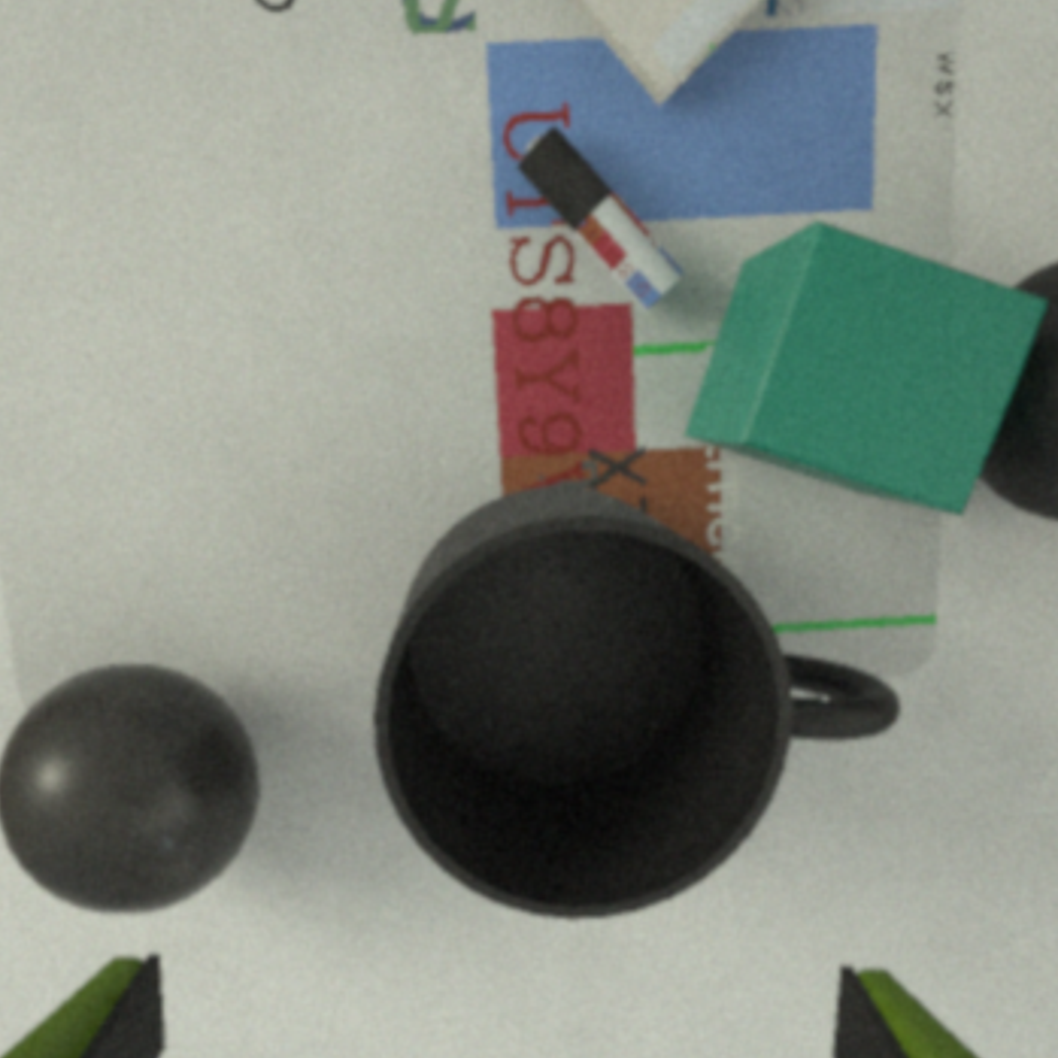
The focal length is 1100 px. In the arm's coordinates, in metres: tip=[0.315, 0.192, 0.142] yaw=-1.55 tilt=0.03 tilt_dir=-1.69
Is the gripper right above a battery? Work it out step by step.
Battery: at (598, 216)
Going straight down, the gripper lands at: (485, 652)
Error right in the picture ≈ 0.027 m
Error up in the picture ≈ 0.116 m
Picture right, in the arm's axes = (cos(yaw), sin(yaw)) = (cos(-1.55), sin(-1.55)) = (0.021, -1.000)
Picture up, in the arm's axes = (-sin(yaw), cos(yaw)) = (1.000, 0.021)
Move = error right × picture right + error up × picture up = 0.027 × (0.021, -1.000) + 0.116 × (1.000, 0.021) = (0.117, -0.025) m
Goal = tip + move = (0.315, 0.192) + (0.117, -0.025) = (0.432, 0.167) m
Distance to move = √(0.117² + (-0.025)²) = 0.120 m
Lined up (within 0.02 m)? 0.120 ≥ 0.02, so no
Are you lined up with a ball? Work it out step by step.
Ball: at (128, 789)
Going straight down, the gripper lands at: (485, 652)
Error right in the picture ≈ -0.084 m
Error up in the picture ≈ -0.021 m
Picture right, in the arm's axes = (cos(yaw), sin(yaw)) = (cos(-1.55), sin(-1.55)) = (0.021, -1.000)
Picture up, in the arm's axes = (-sin(yaw), cos(yaw)) = (1.000, 0.021)
Move = error right × picture right + error up × picture up = -0.084 × (0.021, -1.000) + (-0.021) × (1.000, 0.021) = (-0.023, 0.084) m
Goal = tip + move = (0.315, 0.192) + (-0.023, 0.084) = (0.292, 0.276) m
Distance to move = √((-0.023)² + 0.084²) = 0.087 m
Lined up (within 0.02 m)? 0.087 ≥ 0.02, so no
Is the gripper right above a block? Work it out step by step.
Block: at (865, 368)
Going straight down, the gripper lands at: (485, 652)
Error right in the picture ≈ 0.082 m
Error up in the picture ≈ 0.078 m
Picture right, in the arm's axes = (cos(yaw), sin(yaw)) = (cos(-1.55), sin(-1.55)) = (0.021, -1.000)
Picture up, in the arm's axes = (-sin(yaw), cos(yaw)) = (1.000, 0.021)
Move = error right × picture right + error up × picture up = 0.082 × (0.021, -1.000) + 0.078 × (1.000, 0.021) = (0.080, -0.080) m
Goal = tip + move = (0.315, 0.192) + (0.080, -0.080) = (0.395, 0.112) m
Distance to move = √(0.080² + (-0.080)²) = 0.113 m
Lined up (within 0.02 m)? 0.113 ≥ 0.02, so no
